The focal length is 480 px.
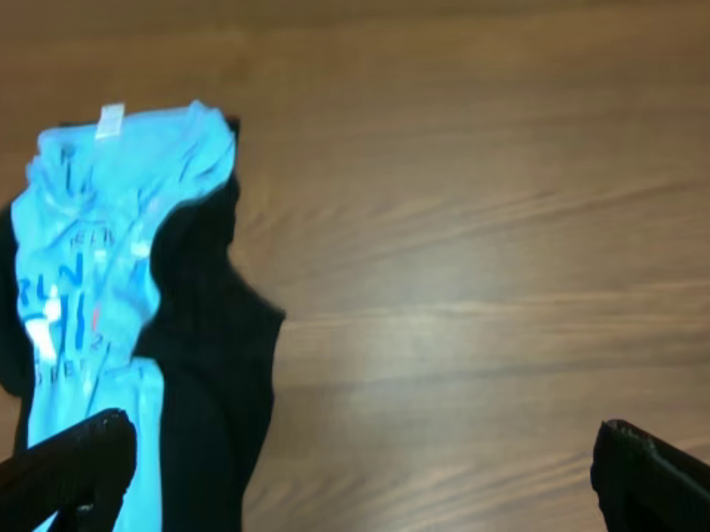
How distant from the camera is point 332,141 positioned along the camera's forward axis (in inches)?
22.04

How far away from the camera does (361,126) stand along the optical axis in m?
0.565

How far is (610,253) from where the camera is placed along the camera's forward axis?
0.529 metres

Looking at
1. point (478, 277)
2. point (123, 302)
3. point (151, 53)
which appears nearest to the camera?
point (123, 302)

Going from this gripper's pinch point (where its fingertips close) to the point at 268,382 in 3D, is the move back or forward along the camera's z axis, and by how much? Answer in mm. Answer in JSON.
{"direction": "forward", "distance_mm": 396}

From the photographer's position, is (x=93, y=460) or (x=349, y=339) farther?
(x=349, y=339)

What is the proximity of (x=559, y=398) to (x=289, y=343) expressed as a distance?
0.286 m

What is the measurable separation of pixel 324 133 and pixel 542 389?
37.1cm

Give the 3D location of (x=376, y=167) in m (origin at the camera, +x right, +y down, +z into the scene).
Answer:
(0.025, -0.113, 0.552)

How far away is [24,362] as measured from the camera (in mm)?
476

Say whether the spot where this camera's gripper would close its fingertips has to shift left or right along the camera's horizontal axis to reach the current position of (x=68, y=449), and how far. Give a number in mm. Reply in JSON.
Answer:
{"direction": "left", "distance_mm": 47}

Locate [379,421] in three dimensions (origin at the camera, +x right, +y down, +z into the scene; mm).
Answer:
(25, 158, 484)

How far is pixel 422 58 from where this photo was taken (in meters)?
0.588

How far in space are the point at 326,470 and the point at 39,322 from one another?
31.9 cm

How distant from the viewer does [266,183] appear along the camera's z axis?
546mm

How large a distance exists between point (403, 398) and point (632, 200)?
1.142 feet

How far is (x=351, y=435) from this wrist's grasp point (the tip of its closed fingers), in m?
0.410

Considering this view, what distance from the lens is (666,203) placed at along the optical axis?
54.3cm

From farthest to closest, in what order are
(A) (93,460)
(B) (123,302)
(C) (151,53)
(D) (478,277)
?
(C) (151,53) > (D) (478,277) > (B) (123,302) > (A) (93,460)

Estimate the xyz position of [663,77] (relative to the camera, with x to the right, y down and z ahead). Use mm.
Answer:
(384, -235, 584)

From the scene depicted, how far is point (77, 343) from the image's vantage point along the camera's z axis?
472 mm

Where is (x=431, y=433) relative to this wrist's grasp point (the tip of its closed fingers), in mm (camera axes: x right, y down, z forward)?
(76, 135, 386)

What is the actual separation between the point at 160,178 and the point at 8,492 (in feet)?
1.624

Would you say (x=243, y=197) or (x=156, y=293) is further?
(x=243, y=197)

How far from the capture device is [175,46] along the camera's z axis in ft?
1.936

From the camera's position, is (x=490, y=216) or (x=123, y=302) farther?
(x=490, y=216)

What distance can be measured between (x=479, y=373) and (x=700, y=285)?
0.887 feet
